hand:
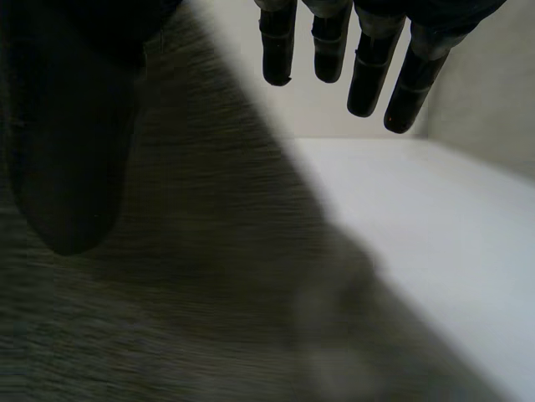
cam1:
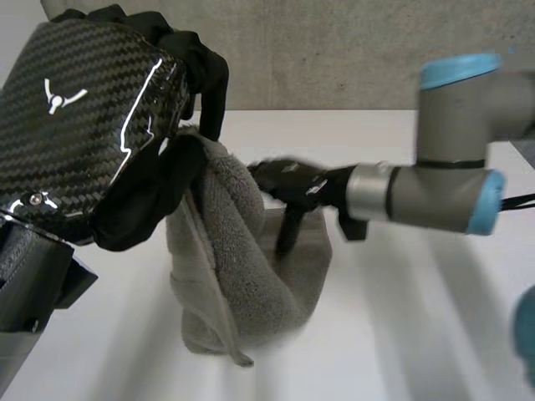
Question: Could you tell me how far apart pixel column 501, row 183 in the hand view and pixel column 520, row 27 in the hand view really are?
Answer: 11.8 inches.

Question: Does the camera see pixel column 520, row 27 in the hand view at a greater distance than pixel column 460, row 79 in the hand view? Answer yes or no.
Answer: No.

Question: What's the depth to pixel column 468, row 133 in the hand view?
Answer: 28.5 inches.

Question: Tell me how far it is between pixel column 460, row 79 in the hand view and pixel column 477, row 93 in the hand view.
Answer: 2.4 inches.

